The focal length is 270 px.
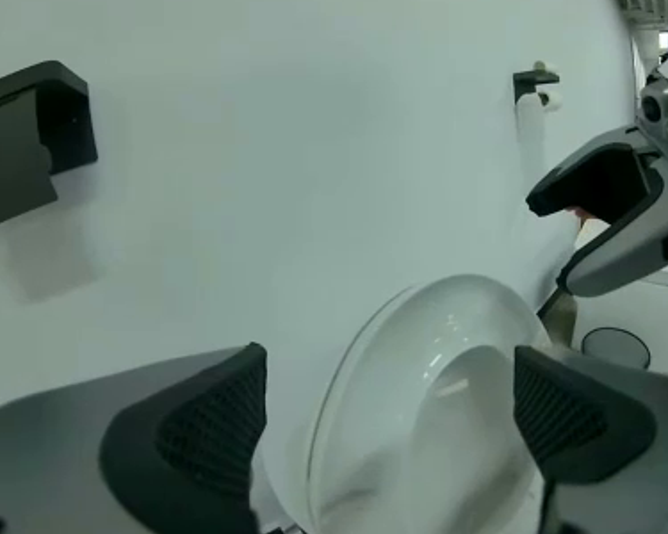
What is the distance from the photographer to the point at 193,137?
0.321m

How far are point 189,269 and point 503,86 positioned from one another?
0.855m

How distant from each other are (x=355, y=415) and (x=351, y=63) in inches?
19.08

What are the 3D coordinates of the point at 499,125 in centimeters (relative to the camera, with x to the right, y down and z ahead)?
(44.6, -38.6, 57.4)

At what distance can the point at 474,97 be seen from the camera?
507mm

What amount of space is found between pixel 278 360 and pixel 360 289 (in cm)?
20.1

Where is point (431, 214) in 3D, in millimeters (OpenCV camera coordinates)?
(214, -114, 551)

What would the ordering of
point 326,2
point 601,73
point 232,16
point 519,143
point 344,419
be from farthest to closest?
point 601,73 > point 519,143 > point 326,2 > point 232,16 > point 344,419

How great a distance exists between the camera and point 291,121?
36.7 centimetres

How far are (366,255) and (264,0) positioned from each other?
0.458 m

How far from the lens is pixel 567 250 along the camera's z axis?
1050 mm

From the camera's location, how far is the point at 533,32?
1.749 feet

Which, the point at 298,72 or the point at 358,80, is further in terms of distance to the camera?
the point at 358,80

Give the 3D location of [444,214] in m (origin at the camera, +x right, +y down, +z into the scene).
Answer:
(0.253, -0.119, 0.571)

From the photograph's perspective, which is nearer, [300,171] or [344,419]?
[344,419]

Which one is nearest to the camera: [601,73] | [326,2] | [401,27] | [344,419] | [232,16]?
[344,419]

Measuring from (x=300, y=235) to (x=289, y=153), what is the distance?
0.426ft

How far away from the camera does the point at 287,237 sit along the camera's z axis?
16.84 inches

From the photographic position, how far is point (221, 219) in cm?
37.6

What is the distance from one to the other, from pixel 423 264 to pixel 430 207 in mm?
132

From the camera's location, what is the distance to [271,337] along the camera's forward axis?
0.469 meters

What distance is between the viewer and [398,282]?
564 mm

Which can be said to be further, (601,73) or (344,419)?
(601,73)
